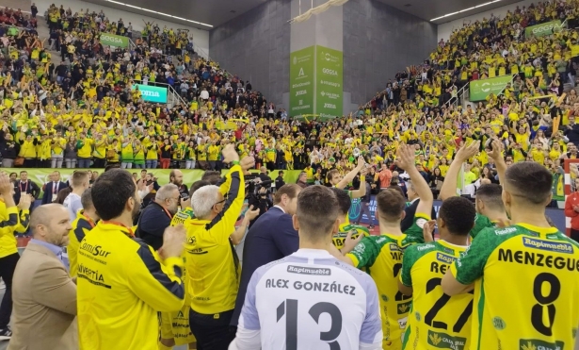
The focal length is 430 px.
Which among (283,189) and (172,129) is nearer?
(283,189)

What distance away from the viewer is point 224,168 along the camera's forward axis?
20734 millimetres

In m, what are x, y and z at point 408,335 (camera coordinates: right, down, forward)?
(0.79, 1.07, 2.87)

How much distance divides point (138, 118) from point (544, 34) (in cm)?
2360

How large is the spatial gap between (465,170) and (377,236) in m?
12.2

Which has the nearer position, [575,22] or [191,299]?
[191,299]

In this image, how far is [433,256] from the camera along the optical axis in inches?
106

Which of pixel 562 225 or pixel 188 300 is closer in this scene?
pixel 188 300

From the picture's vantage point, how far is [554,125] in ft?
52.0

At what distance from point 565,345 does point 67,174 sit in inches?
629

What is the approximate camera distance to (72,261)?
13.6ft

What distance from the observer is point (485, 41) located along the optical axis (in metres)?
28.0

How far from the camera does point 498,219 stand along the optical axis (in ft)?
10.1

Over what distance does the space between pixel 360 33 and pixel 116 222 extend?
3143 centimetres

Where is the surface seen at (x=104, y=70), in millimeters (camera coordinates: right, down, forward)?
(-10687, -6052, 24812)

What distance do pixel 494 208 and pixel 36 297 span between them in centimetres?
323

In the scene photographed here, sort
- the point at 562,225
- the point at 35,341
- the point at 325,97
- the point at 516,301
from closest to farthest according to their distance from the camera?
the point at 516,301 < the point at 35,341 < the point at 562,225 < the point at 325,97

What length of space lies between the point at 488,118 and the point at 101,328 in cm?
1865

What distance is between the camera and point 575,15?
23.7 m

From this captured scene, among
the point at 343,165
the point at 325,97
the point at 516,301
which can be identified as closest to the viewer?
the point at 516,301

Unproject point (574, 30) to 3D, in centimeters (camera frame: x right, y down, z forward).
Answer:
(1470, -742, 2208)

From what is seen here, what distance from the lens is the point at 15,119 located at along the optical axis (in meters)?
15.6

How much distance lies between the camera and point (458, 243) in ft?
8.91
